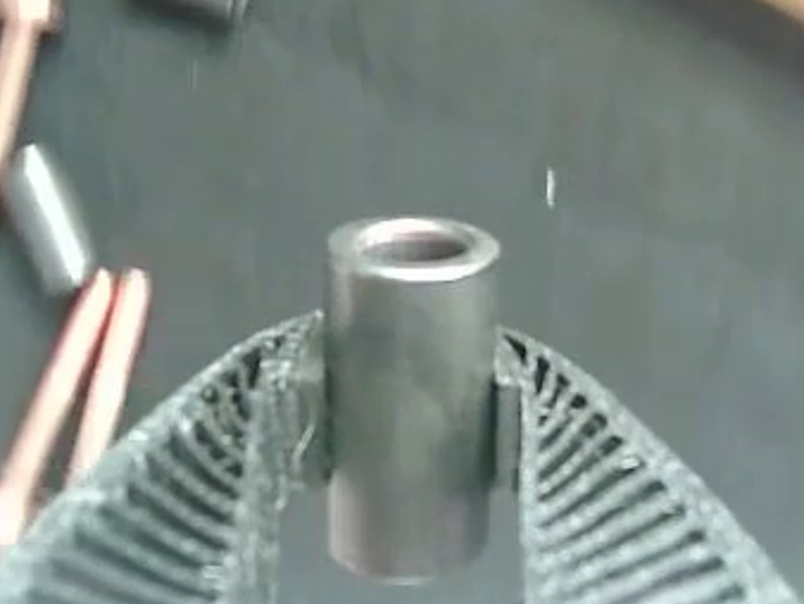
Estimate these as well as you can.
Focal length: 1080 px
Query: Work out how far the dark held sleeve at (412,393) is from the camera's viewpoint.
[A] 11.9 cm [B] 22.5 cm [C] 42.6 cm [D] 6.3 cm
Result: A
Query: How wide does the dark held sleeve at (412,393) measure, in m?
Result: 0.019 m
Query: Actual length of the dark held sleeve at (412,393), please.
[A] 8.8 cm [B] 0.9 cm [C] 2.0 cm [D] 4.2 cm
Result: D
